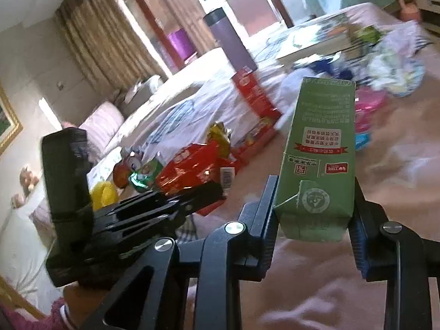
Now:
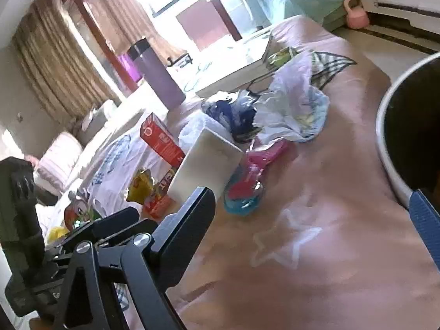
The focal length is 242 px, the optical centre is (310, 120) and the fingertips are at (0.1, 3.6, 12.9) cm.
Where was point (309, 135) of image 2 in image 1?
[411, 88]
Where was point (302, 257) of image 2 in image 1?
[419, 179]
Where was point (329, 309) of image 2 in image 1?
out of view
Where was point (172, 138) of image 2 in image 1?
[264, 92]
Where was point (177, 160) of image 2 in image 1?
[270, 111]
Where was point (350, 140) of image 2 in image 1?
out of view
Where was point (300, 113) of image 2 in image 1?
[404, 70]
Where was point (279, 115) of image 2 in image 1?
[389, 68]
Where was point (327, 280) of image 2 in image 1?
out of view
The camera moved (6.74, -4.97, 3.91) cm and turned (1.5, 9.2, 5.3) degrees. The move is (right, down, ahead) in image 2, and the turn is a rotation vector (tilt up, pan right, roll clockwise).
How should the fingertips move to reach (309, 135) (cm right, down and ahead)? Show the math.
Match in image 1: (411, 88)
Lens distortion: too large to triangulate
Depth by eye ~ 22.6 cm
Right of the camera = (x - centre x) * depth / focal length = (309 - 310) * 22.6 / 242 = -0.1 cm
Down from the camera = (y - centre y) * depth / focal length = (135 - 120) * 22.6 / 242 = 1.4 cm
From the fingertips = (right, down, depth) - fingertips = (-0.1, 1.4, 22.6) - (0.1, 3.6, 12.9) = (-0.2, -2.2, 9.7) cm
Between the fingers? no
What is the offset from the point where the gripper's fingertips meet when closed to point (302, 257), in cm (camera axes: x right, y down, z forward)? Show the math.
Match in image 1: (419, 179)
Lens distortion: too large to triangulate
Depth by eye ~ 14.8 cm
Right of the camera ~ -0.6 cm
Down from the camera ~ 9.5 cm
From the fingertips = (right, down, depth) - fingertips = (-0.6, 9.5, 14.8) - (0.1, 3.6, 12.9) = (-0.7, 5.9, 1.9) cm
Between the fingers? no
